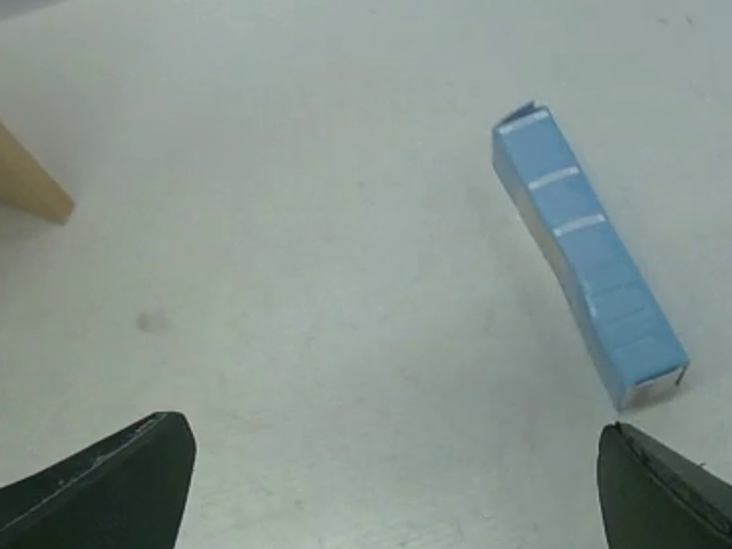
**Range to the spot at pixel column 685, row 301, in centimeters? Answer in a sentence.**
In camera coordinates, the spot at pixel column 685, row 301 has a depth of 39.7 cm.

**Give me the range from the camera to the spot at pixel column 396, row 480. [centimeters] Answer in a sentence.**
Relative to the camera, the spot at pixel column 396, row 480 sits at a depth of 37.8 cm.

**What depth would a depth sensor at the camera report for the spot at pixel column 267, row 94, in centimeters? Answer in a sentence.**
Along the camera's viewing axis, the spot at pixel column 267, row 94 is 50.0 cm out.

